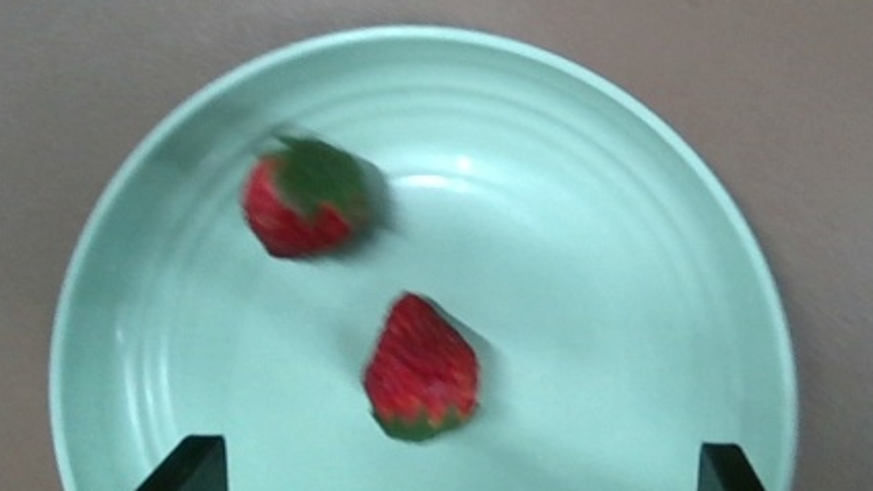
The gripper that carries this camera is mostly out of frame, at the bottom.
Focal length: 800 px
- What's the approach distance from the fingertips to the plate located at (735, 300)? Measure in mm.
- 46 millimetres
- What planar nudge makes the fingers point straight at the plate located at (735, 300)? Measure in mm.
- Right: 68 millimetres; up: 28 millimetres
